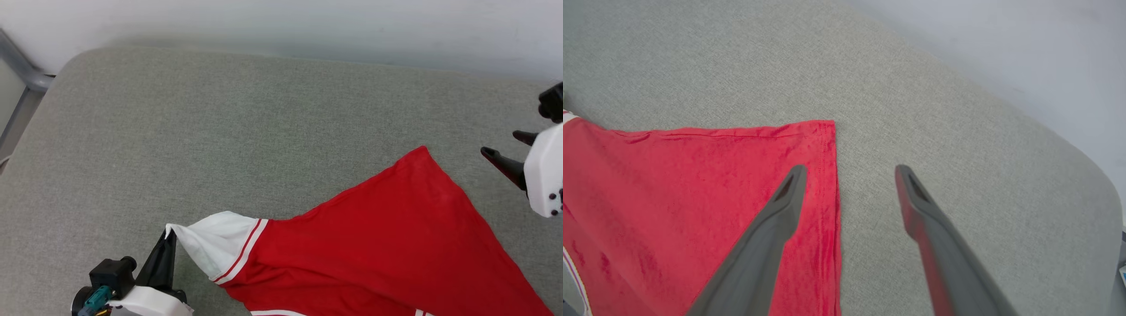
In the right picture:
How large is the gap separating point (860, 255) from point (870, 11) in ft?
1.677

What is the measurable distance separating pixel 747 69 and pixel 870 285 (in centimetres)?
28.9

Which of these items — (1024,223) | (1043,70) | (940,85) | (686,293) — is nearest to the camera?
(686,293)

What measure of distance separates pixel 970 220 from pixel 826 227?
0.541 ft

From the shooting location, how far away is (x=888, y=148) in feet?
0.886

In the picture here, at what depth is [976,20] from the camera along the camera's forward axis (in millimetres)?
405

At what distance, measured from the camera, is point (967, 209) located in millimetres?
260

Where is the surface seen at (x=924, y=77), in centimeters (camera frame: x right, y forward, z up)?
(11.2, 31.5, 11.3)

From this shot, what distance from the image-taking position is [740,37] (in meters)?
0.301

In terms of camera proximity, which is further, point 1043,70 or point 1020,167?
point 1043,70

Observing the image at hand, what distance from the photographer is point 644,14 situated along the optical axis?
0.298 metres

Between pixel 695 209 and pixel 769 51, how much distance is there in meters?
0.210

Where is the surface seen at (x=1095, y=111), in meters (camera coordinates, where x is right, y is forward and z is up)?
(0.478, 0.401, 0.089)

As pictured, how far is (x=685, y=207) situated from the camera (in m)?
0.233

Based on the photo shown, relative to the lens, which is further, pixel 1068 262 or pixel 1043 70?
pixel 1043 70

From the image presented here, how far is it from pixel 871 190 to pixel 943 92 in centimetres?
17.6

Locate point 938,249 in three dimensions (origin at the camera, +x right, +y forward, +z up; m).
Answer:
(0.028, 0.068, -0.028)

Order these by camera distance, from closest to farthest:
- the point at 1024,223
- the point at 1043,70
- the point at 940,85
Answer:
the point at 1024,223 → the point at 940,85 → the point at 1043,70

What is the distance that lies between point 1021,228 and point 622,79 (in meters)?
0.513

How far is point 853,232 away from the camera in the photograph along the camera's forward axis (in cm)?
23.9

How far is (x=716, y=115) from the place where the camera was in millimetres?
264

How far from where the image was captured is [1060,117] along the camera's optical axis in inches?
17.85

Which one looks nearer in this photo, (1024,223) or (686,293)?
(686,293)
